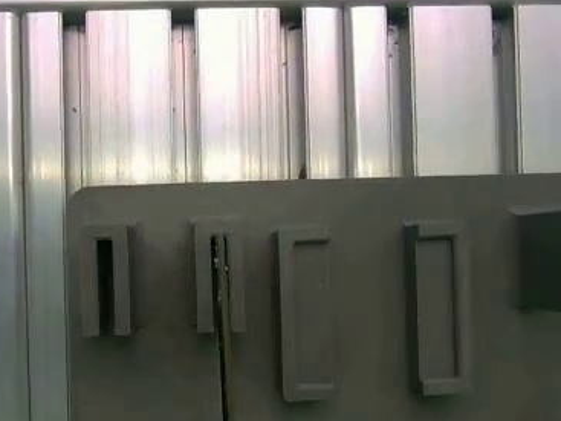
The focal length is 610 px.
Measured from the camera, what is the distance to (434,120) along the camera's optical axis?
0.774 feet

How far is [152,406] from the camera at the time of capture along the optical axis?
0.204 metres

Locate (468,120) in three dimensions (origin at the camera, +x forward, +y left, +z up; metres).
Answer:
(0.238, -0.069, 0.033)

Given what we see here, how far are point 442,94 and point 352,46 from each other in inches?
1.49

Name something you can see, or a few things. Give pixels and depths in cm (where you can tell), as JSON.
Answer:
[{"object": "ram", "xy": [225, 380]}, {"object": "slot block", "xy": [202, 288], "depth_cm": 20.5}]

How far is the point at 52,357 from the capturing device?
207 millimetres

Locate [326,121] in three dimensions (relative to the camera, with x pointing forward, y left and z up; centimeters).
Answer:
(23.0, -1.6, 3.2)

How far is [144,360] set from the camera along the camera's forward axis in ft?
0.673

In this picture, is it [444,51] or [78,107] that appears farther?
[444,51]

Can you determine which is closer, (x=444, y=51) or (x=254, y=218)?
(x=254, y=218)

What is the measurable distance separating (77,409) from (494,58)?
20.2 centimetres

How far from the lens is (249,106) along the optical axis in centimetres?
22.6

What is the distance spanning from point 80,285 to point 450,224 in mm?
129

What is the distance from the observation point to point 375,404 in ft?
0.710

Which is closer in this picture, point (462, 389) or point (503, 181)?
point (462, 389)

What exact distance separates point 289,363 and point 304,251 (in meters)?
0.038

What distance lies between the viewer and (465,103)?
0.781 ft

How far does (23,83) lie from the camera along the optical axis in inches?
8.41
